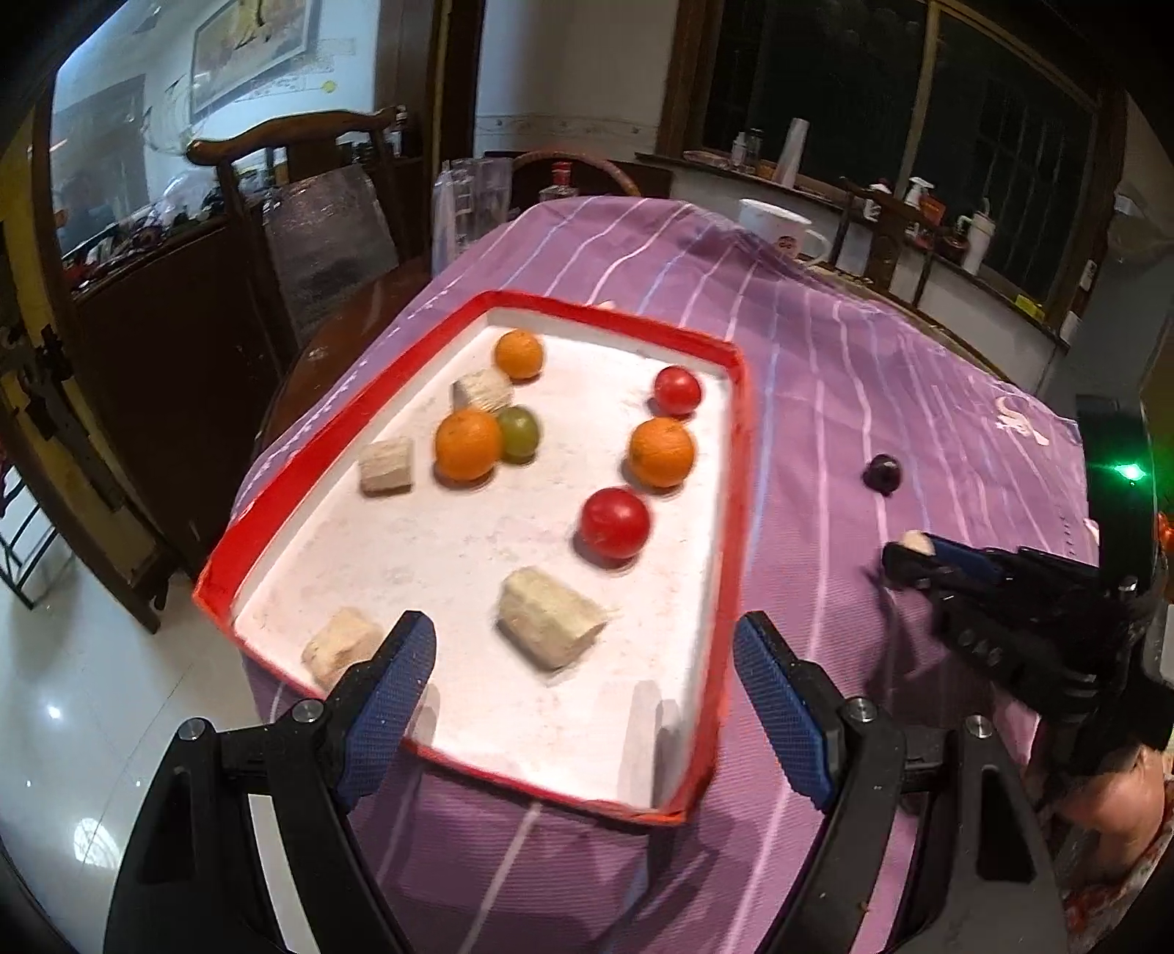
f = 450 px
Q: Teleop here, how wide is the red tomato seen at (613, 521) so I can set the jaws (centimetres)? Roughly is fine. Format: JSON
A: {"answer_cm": 3}
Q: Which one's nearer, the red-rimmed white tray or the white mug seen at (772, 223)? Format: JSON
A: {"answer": "red-rimmed white tray"}
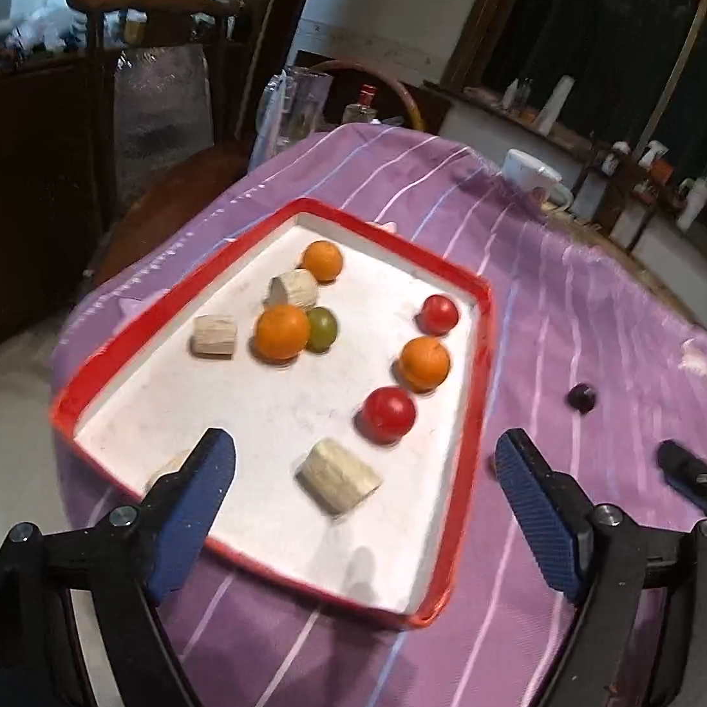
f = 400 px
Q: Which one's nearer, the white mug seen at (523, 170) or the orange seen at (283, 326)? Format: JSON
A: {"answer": "orange"}
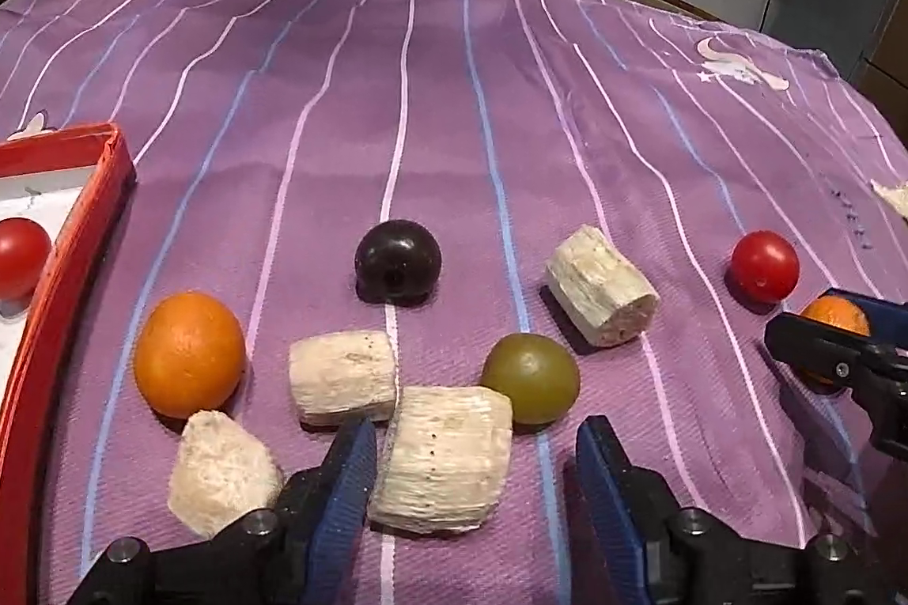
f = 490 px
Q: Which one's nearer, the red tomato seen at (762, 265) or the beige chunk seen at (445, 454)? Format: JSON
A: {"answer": "beige chunk"}
